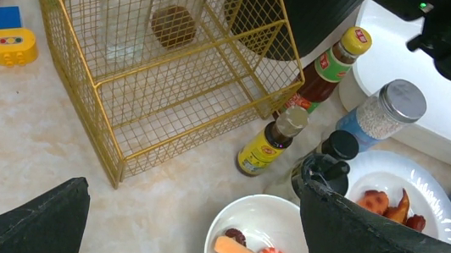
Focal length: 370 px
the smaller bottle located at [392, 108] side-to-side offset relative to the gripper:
9.7 inches to the right
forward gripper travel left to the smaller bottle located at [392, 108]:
9.4 inches
